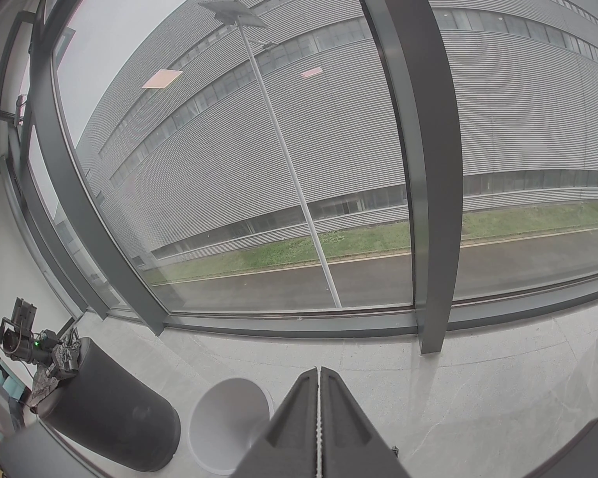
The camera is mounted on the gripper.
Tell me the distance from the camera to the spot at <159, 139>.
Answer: Roughly 22.3in.
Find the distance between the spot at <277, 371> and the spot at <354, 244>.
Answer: Roughly 20.1in.
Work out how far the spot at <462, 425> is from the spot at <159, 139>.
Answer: Roughly 47.4in.
